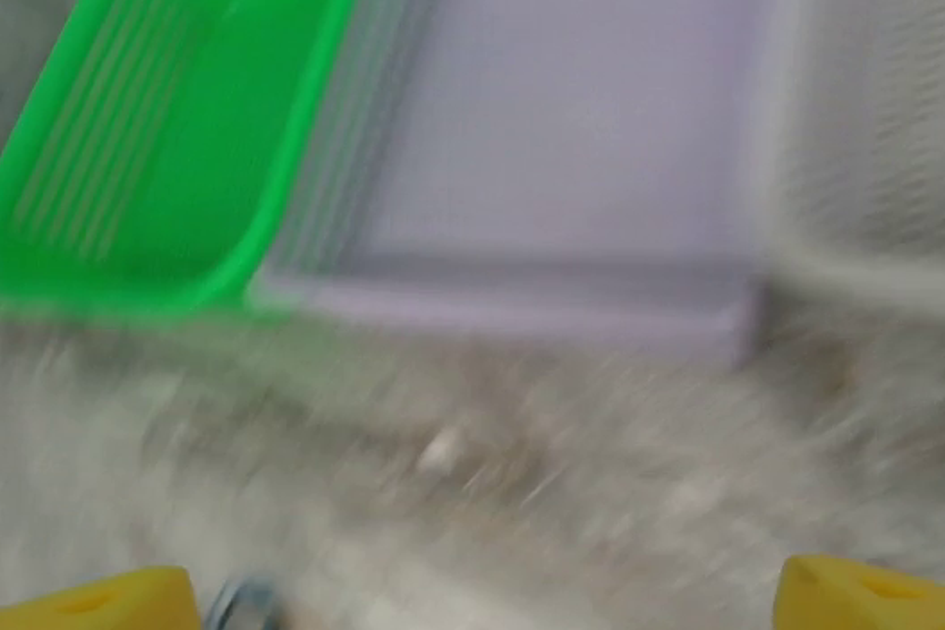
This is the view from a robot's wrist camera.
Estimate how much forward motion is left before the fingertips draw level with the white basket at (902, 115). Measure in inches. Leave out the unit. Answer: 11.3
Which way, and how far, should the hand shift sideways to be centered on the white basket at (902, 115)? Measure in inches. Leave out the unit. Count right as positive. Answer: +8.3
